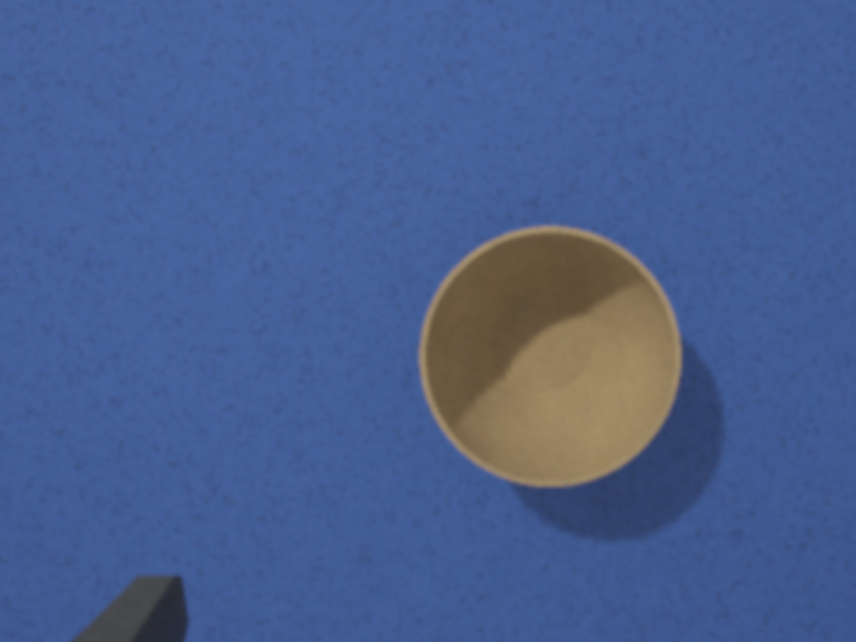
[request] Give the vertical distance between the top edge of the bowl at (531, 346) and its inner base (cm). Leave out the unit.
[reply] 5.1
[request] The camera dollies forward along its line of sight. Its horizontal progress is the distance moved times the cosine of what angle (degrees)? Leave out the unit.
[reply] 82
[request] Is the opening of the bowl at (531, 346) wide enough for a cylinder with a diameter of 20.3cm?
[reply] no
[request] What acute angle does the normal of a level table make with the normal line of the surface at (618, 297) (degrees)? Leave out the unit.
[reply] 54
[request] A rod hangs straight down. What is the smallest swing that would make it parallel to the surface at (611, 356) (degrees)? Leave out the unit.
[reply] 47
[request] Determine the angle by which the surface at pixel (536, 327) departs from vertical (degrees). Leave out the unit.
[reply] 90
